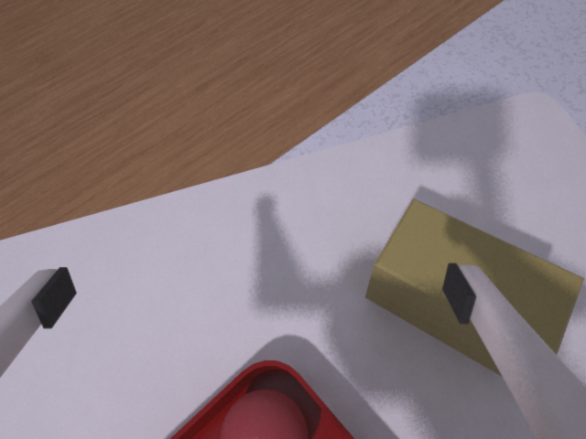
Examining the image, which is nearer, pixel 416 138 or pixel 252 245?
pixel 252 245

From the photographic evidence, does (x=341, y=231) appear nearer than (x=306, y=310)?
No

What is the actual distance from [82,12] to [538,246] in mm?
2210

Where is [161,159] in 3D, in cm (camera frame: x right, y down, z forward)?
(-47.3, -21.6, 141.6)

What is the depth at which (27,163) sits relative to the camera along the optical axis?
1464mm

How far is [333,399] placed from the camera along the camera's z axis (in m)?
0.220

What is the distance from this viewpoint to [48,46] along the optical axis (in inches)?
69.44

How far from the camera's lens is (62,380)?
0.237m

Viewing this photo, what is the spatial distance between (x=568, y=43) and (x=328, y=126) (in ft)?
0.700

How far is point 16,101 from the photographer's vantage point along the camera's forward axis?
5.309 feet

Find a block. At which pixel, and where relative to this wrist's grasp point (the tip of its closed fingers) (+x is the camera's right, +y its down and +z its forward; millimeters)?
(506, 265), offset (110, 5, 71)

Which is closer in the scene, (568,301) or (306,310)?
(568,301)

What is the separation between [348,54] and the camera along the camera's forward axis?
1.574 meters

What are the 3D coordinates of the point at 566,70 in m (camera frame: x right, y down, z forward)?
(0.217, -0.118, 0.312)

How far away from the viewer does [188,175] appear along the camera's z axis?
4.510ft

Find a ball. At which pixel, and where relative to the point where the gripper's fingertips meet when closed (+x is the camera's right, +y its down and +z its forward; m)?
(264,418), offset (-0.003, 0.074, 0.066)

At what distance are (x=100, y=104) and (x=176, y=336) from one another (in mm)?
1588

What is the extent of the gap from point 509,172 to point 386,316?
13.7cm

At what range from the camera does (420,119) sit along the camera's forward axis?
30.3 cm
